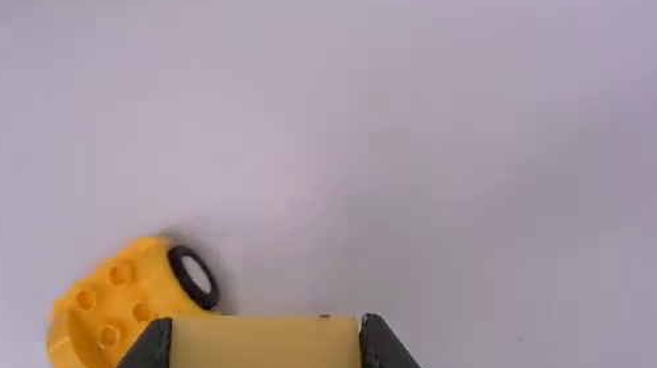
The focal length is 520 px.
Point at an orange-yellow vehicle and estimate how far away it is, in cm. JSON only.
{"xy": [156, 278], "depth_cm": 17.3}
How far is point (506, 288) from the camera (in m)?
0.18
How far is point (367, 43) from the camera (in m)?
0.20
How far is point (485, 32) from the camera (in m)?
0.19
